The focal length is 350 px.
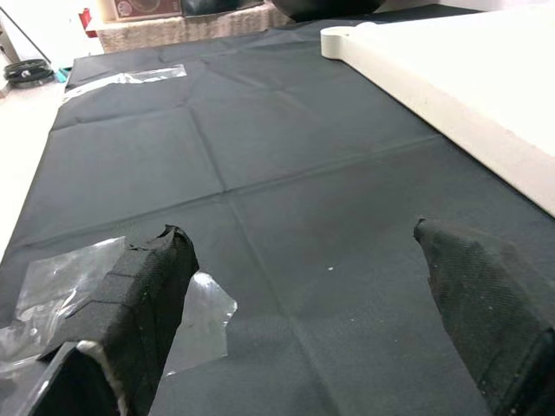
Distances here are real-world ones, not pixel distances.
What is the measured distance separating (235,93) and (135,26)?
2.499ft

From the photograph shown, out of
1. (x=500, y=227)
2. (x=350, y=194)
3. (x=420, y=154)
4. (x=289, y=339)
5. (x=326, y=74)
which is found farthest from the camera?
(x=326, y=74)

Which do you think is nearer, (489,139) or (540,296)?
(540,296)

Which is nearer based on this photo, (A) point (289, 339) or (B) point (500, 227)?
(A) point (289, 339)

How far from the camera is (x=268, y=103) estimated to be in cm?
42.6

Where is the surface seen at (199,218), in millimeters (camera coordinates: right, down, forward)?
(-57, 6, 259)

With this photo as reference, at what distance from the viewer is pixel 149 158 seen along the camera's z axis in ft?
1.100

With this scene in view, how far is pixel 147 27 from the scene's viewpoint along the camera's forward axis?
103.0 centimetres

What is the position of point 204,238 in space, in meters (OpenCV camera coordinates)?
(-0.050, 0.019, 0.241)

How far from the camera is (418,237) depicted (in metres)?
0.106

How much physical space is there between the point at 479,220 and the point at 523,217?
2.8cm

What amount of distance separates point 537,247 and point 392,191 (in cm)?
9.6

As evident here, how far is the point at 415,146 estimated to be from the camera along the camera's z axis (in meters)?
0.323

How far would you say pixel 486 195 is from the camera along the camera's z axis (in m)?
0.259

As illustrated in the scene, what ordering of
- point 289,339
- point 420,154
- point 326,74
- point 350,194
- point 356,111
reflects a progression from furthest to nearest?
point 326,74
point 356,111
point 420,154
point 350,194
point 289,339

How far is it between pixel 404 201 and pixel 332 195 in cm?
5.2

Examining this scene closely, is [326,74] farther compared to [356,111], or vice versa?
[326,74]

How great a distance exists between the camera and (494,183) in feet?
0.886

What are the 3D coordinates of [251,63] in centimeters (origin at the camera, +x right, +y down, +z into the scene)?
(-4.3, -23.0, 56.0)

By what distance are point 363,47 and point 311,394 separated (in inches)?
17.66

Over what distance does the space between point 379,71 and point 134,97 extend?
315 millimetres

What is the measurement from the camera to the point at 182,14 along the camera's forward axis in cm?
104.9

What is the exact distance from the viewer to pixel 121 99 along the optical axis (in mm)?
468
